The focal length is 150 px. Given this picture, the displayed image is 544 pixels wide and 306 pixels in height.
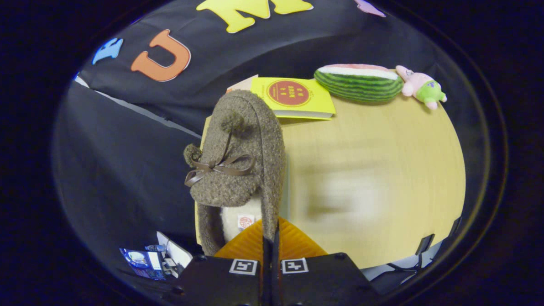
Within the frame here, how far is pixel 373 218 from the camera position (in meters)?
0.284

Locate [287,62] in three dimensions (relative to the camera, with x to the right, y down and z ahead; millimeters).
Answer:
(66, -446, 526)

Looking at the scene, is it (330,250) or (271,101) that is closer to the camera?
(330,250)

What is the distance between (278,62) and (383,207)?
2.293 feet

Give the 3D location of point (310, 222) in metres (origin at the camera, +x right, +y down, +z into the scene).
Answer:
(0.107, 0.218, 0.364)

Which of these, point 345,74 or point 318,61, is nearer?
point 345,74

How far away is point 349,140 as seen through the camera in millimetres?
405

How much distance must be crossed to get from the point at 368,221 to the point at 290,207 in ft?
0.765

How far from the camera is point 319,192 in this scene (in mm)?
391

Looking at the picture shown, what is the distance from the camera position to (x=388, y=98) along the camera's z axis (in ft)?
1.074

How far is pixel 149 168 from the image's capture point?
730 millimetres

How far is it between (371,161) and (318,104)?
0.249 metres

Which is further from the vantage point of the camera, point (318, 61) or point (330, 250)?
point (318, 61)

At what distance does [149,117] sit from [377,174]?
47.25 inches

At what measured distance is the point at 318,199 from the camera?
0.384 meters

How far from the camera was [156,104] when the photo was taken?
685mm

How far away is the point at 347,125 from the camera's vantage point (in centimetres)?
42.2

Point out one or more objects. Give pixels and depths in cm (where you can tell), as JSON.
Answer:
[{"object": "watermelon-slice plush", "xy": [359, 82], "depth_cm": 31.9}, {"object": "fuzzy olive-brown slipper shoe", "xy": [239, 161]}, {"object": "wooden table", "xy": [383, 175], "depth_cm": 31.9}, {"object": "yellow booklet", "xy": [294, 97], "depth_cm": 43.5}, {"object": "pink-and-green plush toy", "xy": [422, 87]}]
